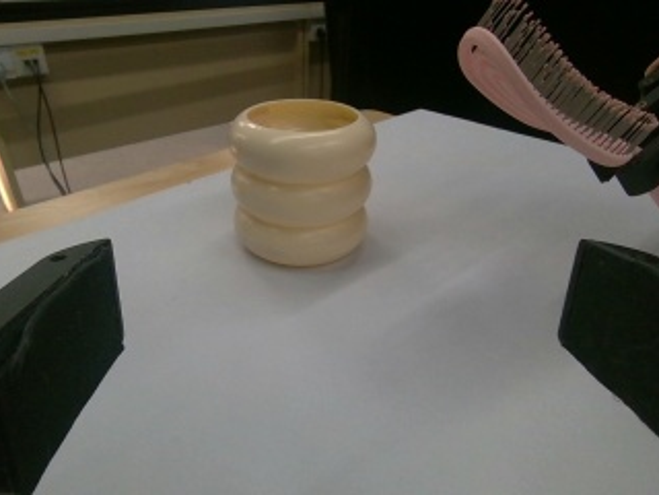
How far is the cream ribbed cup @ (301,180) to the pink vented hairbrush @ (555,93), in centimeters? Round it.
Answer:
15 cm
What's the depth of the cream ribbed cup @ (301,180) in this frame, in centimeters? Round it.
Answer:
29 cm
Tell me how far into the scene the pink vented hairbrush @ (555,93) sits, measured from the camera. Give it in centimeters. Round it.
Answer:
25 cm
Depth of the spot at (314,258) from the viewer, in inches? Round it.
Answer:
13 in
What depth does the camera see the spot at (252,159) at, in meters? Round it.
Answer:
0.29 m
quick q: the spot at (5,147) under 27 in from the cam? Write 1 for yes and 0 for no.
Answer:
0
